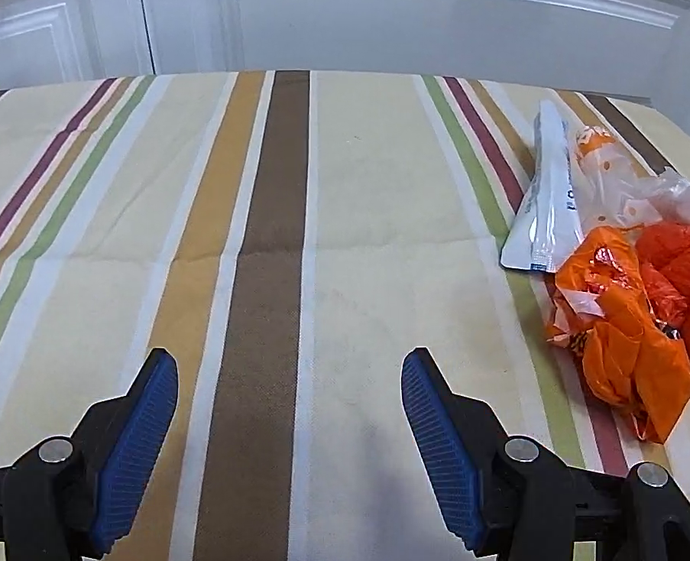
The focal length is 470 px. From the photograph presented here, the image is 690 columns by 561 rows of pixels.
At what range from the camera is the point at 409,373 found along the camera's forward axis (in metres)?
0.12

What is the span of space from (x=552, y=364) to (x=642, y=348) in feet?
0.16

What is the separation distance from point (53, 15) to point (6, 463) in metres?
0.43

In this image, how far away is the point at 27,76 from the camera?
38.6 cm

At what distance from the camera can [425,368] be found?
11.1cm

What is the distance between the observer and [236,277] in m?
0.21

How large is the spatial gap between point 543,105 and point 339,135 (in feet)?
0.45

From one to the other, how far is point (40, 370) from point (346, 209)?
0.17m

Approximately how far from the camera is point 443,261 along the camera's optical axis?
223 mm

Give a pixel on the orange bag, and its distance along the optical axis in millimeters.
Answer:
[626,360], 144 millimeters

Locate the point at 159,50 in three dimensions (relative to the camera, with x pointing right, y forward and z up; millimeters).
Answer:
(-192, 426, 241)

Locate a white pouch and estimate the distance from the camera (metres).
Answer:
(550, 199), 0.218 metres

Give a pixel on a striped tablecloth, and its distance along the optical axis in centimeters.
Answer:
(107, 283), 20.2 centimeters

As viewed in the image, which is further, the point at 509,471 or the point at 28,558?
the point at 509,471

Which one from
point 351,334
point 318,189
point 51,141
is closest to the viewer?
point 351,334

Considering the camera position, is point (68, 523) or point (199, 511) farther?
point (199, 511)

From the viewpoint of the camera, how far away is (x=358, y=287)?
0.685 feet

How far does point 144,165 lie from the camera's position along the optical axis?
26.9cm

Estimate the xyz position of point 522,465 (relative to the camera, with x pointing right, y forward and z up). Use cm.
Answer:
(3.2, 7.6, -3.3)

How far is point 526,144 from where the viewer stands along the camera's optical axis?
1.003 ft
